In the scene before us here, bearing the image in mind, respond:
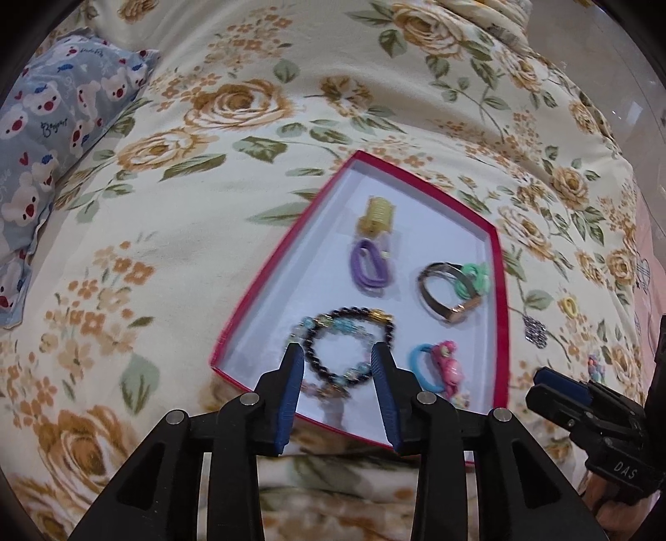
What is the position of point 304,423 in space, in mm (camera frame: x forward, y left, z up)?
(149, 21, -89)

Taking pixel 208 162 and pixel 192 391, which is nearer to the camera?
pixel 192 391

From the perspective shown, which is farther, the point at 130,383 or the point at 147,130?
the point at 147,130

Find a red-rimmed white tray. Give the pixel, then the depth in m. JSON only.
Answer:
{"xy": [498, 291], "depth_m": 0.244}

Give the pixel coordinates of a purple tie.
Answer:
[371, 266]

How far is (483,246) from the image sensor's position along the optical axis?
30.6 cm

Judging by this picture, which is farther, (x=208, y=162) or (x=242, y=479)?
(x=208, y=162)

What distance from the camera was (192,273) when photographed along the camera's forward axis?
0.653 feet

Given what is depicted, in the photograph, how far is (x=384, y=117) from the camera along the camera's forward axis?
0.419 m

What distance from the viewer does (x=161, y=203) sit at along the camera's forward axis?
9.12 inches

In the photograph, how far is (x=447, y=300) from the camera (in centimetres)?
23.6

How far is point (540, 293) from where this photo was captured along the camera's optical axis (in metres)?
0.288

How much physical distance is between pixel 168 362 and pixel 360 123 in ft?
1.500

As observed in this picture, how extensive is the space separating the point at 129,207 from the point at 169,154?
11.6 centimetres

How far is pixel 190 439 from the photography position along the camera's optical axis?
0.198 ft

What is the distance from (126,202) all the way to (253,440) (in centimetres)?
31.8

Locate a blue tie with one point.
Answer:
(446, 366)

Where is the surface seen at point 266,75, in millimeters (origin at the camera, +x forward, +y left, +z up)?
(324, 125, 365)

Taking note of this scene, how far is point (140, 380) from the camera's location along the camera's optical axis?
144 millimetres

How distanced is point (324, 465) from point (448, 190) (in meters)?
0.387
